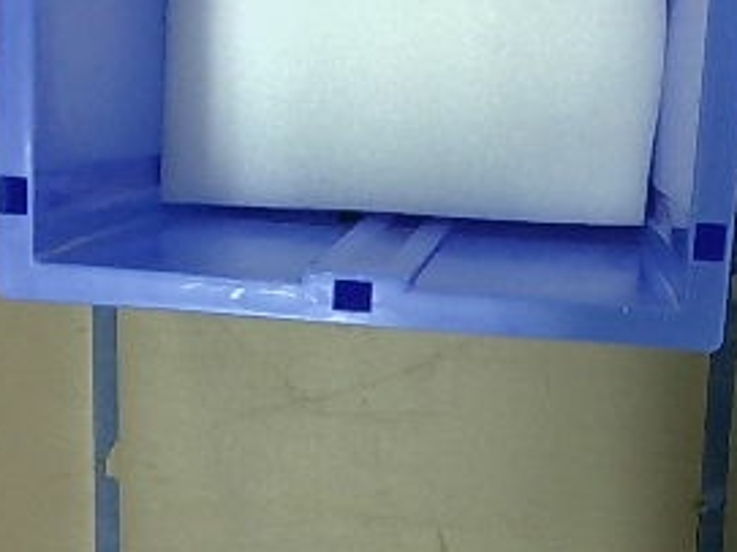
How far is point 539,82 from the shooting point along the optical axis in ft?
1.418

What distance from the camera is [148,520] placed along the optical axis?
51.3cm

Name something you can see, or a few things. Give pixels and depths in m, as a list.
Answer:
- blue bin (384,229): 0.434 m

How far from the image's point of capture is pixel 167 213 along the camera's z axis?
0.452 meters

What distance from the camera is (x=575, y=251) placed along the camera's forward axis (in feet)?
1.375

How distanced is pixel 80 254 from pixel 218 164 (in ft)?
0.304

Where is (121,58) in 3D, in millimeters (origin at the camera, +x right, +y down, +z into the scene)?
(-79, -70, 414)

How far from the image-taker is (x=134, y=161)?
43.0 cm

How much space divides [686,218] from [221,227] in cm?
17.5

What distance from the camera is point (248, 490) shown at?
50.5 centimetres

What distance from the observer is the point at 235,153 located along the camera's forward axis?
452 millimetres

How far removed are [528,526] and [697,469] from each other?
2.73 inches

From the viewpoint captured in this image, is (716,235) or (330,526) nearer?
(716,235)

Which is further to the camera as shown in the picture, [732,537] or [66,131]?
[732,537]

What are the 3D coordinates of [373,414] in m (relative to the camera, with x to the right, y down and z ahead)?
(0.002, 0.054, 0.492)

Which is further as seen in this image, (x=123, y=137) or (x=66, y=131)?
(x=123, y=137)

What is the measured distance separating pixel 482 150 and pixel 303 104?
0.213ft

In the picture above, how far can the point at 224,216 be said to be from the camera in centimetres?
45.7
